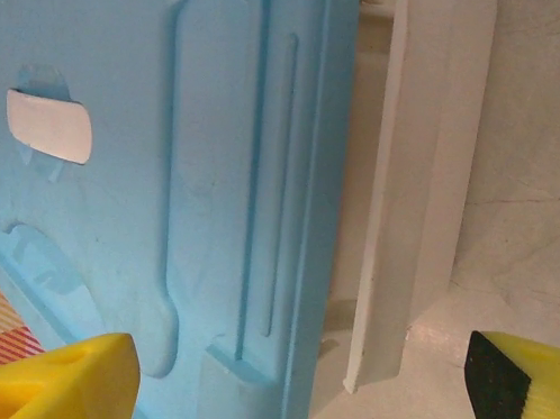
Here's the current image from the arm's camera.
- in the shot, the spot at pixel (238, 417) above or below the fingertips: Below
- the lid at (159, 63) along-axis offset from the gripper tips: 68 mm
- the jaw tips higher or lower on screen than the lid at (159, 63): Lower
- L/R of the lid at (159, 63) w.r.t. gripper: Left
